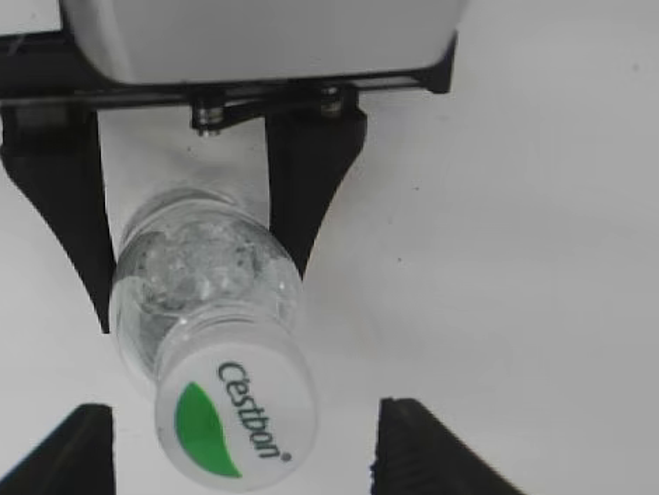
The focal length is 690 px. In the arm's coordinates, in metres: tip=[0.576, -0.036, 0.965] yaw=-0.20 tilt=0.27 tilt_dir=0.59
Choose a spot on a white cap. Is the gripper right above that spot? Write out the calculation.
White cap: at (233, 412)
Where the gripper would land: (241, 435)
Gap right in the image: about -0.002 m
Gap up in the image: about 0.005 m
Image right, in the arm's axes = (cos(yaw), sin(yaw)) = (cos(-0.20), sin(-0.20)) = (0.980, -0.199)
Image up, in the arm's axes = (-sin(yaw), cos(yaw)) = (0.199, 0.980)
Move = gap right * image right + gap up * image up = -0.002 * (0.980, -0.199) + 0.005 * (0.199, 0.980) = (-0.001, 0.005) m
Goal = tip + move = (0.576, -0.036) + (-0.001, 0.005) = (0.575, -0.031) m
Distance to move = sqrt((-0.001)^2 + 0.005^2) = 0.005 m
Lined up (within 0.02 m)? 0.005 < 0.02, so yes
